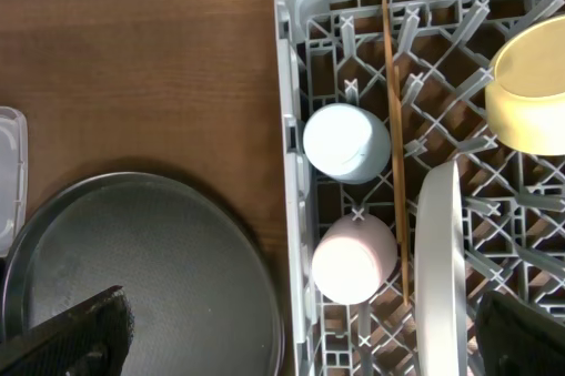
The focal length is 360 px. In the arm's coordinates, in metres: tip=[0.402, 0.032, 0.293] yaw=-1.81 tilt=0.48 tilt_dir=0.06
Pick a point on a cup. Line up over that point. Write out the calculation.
Cup: at (345, 135)
Going straight down, the gripper lands at: (342, 221)
Offset right in the picture ~ 0.004 m
Offset up in the picture ~ 0.071 m
Picture right, in the arm's axes = (cos(yaw), sin(yaw)) = (cos(-1.81), sin(-1.81)) = (-0.237, -0.972)
Picture up, in the arm's axes = (-sin(yaw), cos(yaw)) = (0.972, -0.237)
Move = offset right * picture right + offset up * picture up = 0.004 * (-0.237, -0.972) + 0.071 * (0.972, -0.237) = (0.068, -0.021) m
Target = tip + move = (0.402, 0.032) + (0.068, -0.021) = (0.470, 0.011) m
Distance to move = sqrt(0.068**2 + (-0.021)**2) = 0.071 m
Lined up already (within 0.02 m)? 0.071 >= 0.02, so no
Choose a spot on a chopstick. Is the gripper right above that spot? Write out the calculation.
Chopstick: at (392, 71)
Going straight down, the gripper lands at: (342, 221)
Offset right in the picture ~ 0.047 m
Offset up in the picture ~ 0.146 m
Picture right, in the arm's axes = (cos(yaw), sin(yaw)) = (cos(-1.81), sin(-1.81)) = (-0.237, -0.972)
Picture up, in the arm's axes = (-sin(yaw), cos(yaw)) = (0.972, -0.237)
Move = offset right * picture right + offset up * picture up = 0.047 * (-0.237, -0.972) + 0.146 * (0.972, -0.237) = (0.131, -0.080) m
Target = tip + move = (0.402, 0.032) + (0.131, -0.080) = (0.533, -0.048) m
Distance to move = sqrt(0.131**2 + (-0.080)**2) = 0.153 m
Lined up (within 0.02 m)? 0.153 >= 0.02, so no
